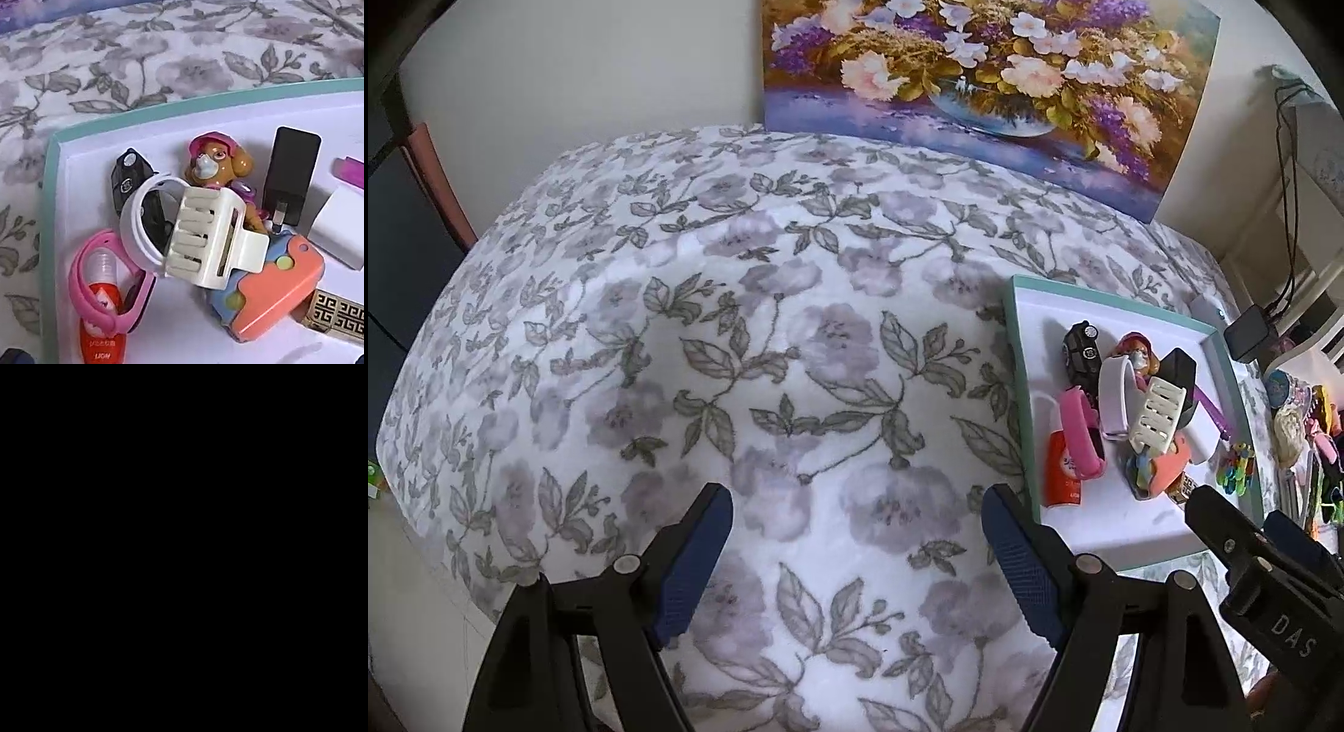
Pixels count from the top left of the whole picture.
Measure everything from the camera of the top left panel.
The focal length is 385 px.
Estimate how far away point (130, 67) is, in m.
0.349
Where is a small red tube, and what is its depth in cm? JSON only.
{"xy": [101, 337], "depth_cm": 21.0}
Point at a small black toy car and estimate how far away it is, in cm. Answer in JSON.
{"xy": [128, 178], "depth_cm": 24.6}
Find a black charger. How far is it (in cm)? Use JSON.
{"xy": [291, 169], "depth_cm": 22.7}
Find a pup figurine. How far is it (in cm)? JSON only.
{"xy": [216, 163], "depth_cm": 24.2}
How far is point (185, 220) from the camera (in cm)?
20.1
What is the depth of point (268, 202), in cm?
23.3
